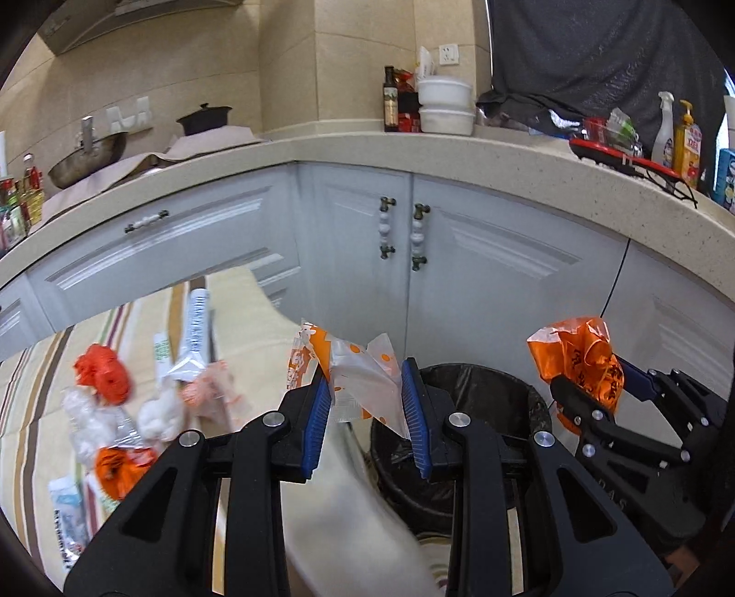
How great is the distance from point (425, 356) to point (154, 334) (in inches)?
19.87

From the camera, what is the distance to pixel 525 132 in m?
0.645

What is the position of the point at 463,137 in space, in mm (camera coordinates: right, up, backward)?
(120, 201, -304)

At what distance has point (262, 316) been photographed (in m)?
0.303

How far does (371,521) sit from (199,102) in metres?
1.331

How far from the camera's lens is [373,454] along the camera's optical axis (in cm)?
32.6

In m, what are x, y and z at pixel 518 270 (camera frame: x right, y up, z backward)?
(0.207, 0.037, -0.351)

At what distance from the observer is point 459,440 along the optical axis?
0.229ft

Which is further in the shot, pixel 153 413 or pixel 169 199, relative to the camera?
pixel 169 199

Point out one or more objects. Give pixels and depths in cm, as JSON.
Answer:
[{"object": "wrapper", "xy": [353, 377], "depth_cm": 11.1}]

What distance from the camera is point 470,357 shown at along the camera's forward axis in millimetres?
485

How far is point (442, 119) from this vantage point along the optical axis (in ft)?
2.323

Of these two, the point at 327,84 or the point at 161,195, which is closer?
the point at 161,195

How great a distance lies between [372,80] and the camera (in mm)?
755

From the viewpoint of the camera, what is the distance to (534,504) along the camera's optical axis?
0.155 feet

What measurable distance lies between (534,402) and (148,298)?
624mm

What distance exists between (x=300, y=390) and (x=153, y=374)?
239mm

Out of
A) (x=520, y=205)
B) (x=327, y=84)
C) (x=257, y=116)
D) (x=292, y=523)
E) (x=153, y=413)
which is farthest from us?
(x=257, y=116)
